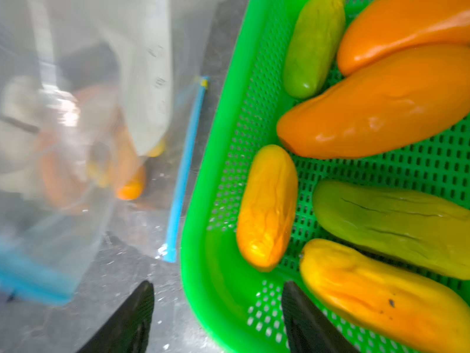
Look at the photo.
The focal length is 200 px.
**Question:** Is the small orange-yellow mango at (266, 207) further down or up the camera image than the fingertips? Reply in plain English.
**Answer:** The small orange-yellow mango at (266, 207) is further up in the camera image.

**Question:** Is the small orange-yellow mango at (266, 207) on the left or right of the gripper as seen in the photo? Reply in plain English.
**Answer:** Right for the small orange-yellow mango at (266, 207).

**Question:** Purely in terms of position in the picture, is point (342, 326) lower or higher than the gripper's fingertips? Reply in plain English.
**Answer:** Point (342, 326) is lower in the picture.

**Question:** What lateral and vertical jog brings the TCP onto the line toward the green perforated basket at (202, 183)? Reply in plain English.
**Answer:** You'd go 2 cm left and 0 cm up.

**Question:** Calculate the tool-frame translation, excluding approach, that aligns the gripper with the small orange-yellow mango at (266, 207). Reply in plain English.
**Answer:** It's 4 cm right and 2 cm down.

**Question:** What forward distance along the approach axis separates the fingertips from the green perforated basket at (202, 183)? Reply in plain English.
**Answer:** 9 cm from the fingertips.

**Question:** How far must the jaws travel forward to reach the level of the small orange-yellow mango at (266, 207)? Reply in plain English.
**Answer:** 9 cm forward.

